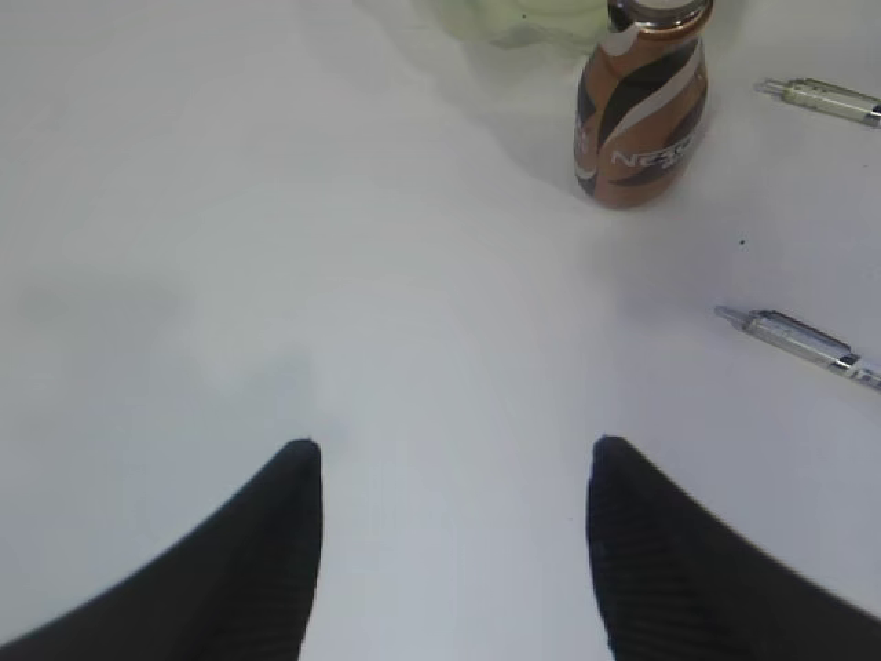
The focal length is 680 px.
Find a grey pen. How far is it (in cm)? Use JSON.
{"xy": [772, 327], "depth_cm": 33.6}
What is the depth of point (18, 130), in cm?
45.1
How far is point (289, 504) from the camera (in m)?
0.10
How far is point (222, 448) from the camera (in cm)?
37.0
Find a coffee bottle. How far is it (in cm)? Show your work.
Position in the image: (643, 81)
Edges: (579, 98), (704, 106)
Span in the image = √((704 − 579)² + (106 − 98)²) = 125 px
Real span ≈ 5.3 cm
Distance from the camera = focal length × real span ÷ span in the image = 680 × 5.3 ÷ 125 = 28.8 cm
